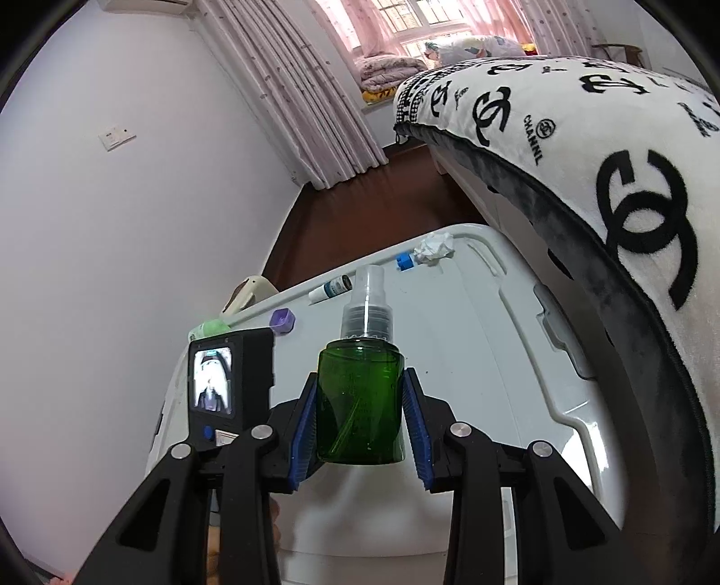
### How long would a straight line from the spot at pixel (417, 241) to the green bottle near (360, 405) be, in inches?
~12.9 in

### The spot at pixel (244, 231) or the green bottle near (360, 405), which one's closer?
The green bottle near (360, 405)

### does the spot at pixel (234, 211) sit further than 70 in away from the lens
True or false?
False

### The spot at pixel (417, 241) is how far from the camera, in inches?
~15.2 in

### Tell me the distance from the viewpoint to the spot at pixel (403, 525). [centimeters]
~17.2 cm

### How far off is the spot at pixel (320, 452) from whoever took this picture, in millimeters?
~100 mm

